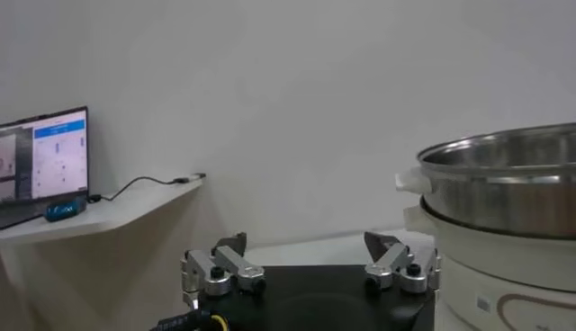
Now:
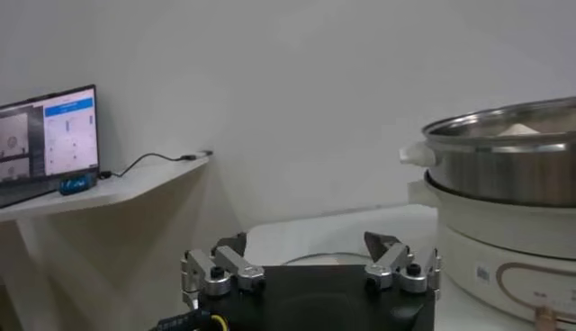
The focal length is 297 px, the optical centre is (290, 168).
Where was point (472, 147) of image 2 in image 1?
[467, 176]
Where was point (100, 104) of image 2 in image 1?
[92, 126]
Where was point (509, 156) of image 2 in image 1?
[505, 187]
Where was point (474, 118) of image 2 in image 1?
[467, 143]
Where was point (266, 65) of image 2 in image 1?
[261, 89]
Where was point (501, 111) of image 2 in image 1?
[494, 137]
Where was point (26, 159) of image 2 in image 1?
[12, 182]
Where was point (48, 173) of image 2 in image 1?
[34, 196]
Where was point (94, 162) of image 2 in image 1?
[84, 185]
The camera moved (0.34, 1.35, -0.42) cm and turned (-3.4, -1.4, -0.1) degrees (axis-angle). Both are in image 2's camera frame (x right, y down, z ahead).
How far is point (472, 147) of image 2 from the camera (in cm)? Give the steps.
Same point in image 1: (467, 176)
Lens distortion: small
Corrected for the turn = (467, 176) rotated by (3.4, 1.4, 0.1) degrees = (477, 159)
Shift in y = 159 - 147 = 12 px
Pixels from centre = 159 - 168 = -9 px
Depth = (focal length * move down - pixels from centre * move ahead) / shift = (297 * 1.35 - (-9) * (-0.42)) / 12 = (400.95 - 3.78) / 12 = 397.17 / 12 = 33.1 cm
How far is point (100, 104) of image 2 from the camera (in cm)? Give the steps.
Same point in image 1: (92, 126)
Lens distortion: small
Corrected for the turn = (92, 126) rotated by (3.4, 1.4, 0.1) degrees = (100, 108)
Shift in y = 108 - 104 = 4 px, too small to triangulate
Depth by eye: about 82.4 cm
